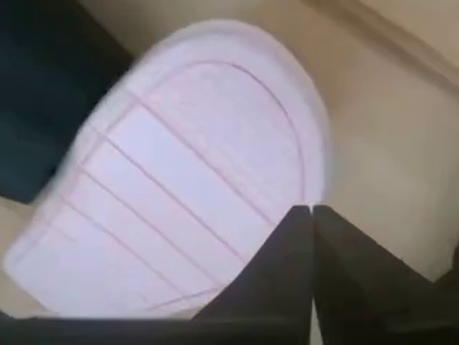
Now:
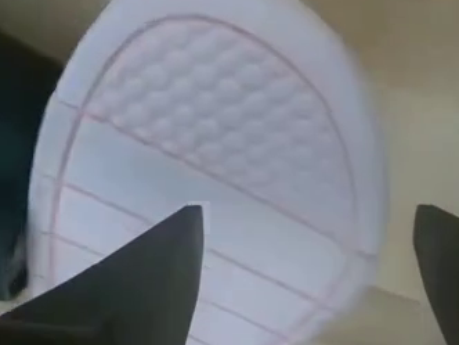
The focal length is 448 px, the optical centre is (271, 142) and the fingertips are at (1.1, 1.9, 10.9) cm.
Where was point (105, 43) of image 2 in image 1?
[167, 64]
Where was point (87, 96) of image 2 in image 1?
[146, 93]
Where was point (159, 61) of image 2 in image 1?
[202, 83]
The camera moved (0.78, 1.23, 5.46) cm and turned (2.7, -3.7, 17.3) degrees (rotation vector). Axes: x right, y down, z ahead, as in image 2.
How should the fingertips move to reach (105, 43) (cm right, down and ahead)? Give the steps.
Match in image 1: (167, 64)
Lens distortion: small
Without the rotation = (167, 64) rotated by (-2.7, 3.7, -17.3) degrees = (182, 116)
Shift in x = 182 - 105 = 77 px
Pixels from centre = 182 - 271 = -89 px
Depth = (focal length · move right - pixels from centre · move ahead) / shift = (448 · 0.78 - (-89) · 5.46) / 77 = (349.44 - (-485.94)) / 77 = 835.38 / 77 = 10.8 cm
Right of the camera = (x - centre x) · depth / focal length = (105 - 271) · 10.8 / 448 = -4.0 cm
Down from the camera = (y - centre y) · depth / focal length = (43 - 142) · 10.8 / 448 = -2.4 cm
Offset = (right, down, depth) - fingertips = (-4.0, -2.4, 10.8) - (1.1, 1.9, 10.9) = (-5.1, -4.3, -0.1) cm
Would the fingertips close on that exact spot? no
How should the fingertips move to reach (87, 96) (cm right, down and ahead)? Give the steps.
Match in image 1: (146, 93)
Lens distortion: small
Without the rotation = (146, 93) rotated by (-2.7, 3.7, -17.3) degrees = (171, 149)
Shift in x = 171 - 87 = 84 px
Pixels from centre = 171 - 271 = -100 px
Depth = (focal length · move right - pixels from centre · move ahead) / shift = (448 · 0.78 - (-100) · 5.46) / 84 = (349.44 - (-546)) / 84 = 895.44 / 84 = 10.7 cm
Right of the camera = (x - centre x) · depth / focal length = (87 - 271) · 10.7 / 448 = -4.4 cm
Down from the camera = (y - centre y) · depth / focal length = (96 - 142) · 10.7 / 448 = -1.1 cm
Offset = (right, down, depth) - fingertips = (-4.4, -1.1, 10.7) - (1.1, 1.9, 10.9) = (-5.5, -3.0, -0.2) cm
Would the fingertips close on that exact spot? no
